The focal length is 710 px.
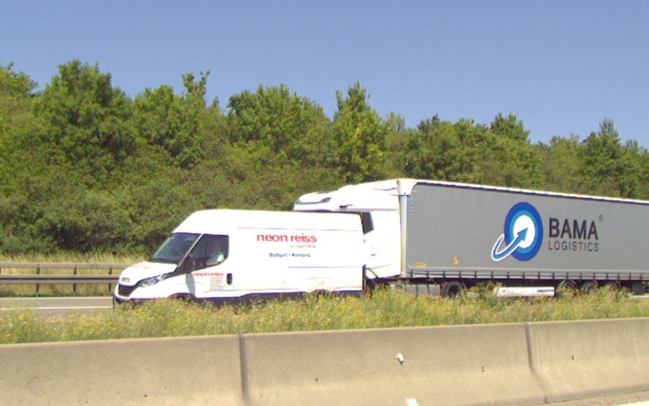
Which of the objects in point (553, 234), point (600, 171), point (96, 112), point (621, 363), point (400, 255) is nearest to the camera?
point (621, 363)

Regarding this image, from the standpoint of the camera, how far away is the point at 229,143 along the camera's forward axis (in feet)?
157

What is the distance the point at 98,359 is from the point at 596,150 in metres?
71.5

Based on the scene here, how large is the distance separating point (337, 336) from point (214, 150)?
40.1 meters

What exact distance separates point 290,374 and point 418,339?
152 centimetres

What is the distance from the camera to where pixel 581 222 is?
28.0 meters

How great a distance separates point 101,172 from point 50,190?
13.5 feet

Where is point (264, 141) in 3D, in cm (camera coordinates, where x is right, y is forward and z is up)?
(-414, 4839, 398)

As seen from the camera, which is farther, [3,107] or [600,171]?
[600,171]

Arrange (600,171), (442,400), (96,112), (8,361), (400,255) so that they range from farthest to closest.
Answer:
(600,171) > (96,112) > (400,255) > (442,400) > (8,361)

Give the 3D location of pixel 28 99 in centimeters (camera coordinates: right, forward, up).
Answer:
(-1729, 4017, 582)

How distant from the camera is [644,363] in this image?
29.0 ft

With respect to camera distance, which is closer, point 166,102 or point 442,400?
point 442,400

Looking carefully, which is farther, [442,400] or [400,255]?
[400,255]

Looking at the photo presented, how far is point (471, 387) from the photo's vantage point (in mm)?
7066

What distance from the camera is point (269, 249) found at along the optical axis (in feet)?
52.0

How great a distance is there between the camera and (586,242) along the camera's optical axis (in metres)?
28.3

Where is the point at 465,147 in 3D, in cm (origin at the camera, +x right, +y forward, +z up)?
(1080, 5662, 407)

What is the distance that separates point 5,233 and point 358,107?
3089cm

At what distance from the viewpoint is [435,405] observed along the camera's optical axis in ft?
21.8

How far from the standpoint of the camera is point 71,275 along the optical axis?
24.3 m

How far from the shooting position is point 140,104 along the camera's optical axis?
4612 cm

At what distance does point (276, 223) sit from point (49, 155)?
25993 millimetres
